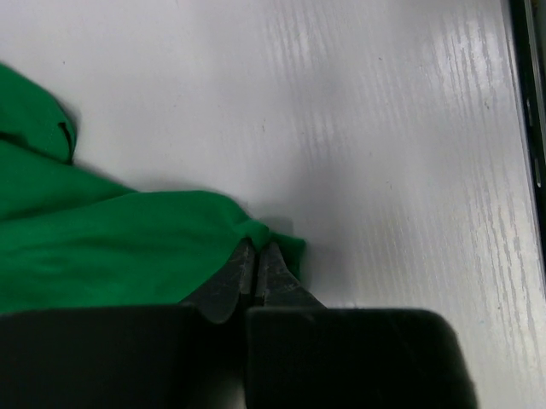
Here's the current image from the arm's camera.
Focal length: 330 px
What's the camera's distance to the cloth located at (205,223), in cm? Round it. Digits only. 16
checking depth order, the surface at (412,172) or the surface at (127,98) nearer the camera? surface at (412,172)
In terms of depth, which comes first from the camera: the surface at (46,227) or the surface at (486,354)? surface at (486,354)
